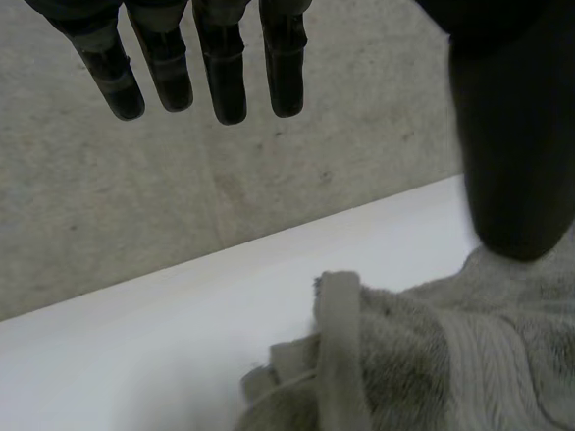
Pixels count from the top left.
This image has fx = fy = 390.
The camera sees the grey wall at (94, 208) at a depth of five hundred seventy-two millimetres.
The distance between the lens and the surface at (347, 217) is six hundred eighty-four millimetres.
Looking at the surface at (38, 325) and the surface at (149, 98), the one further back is the surface at (149, 98).
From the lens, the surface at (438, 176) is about eight hundred twenty-eight millimetres away.
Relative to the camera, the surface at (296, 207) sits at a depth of seven hundred three millimetres.
